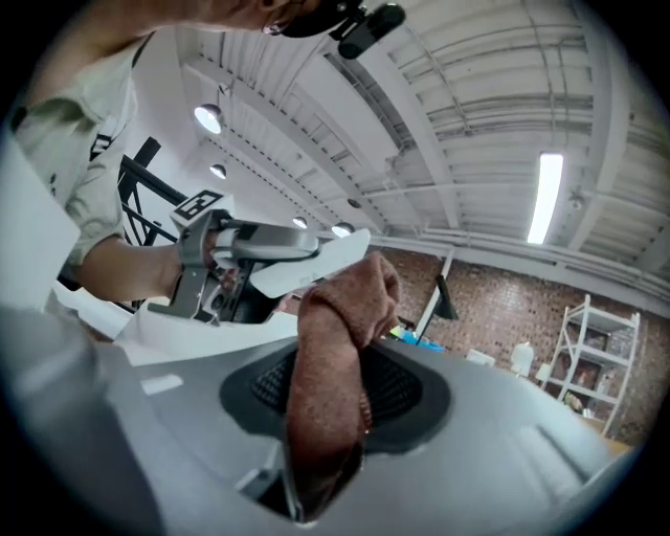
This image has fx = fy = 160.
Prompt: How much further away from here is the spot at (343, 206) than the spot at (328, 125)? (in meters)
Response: 2.65

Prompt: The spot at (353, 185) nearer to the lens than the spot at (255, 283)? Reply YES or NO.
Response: NO

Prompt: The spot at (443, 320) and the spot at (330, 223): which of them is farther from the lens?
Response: spot at (330, 223)

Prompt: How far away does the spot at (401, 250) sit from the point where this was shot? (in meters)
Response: 3.56

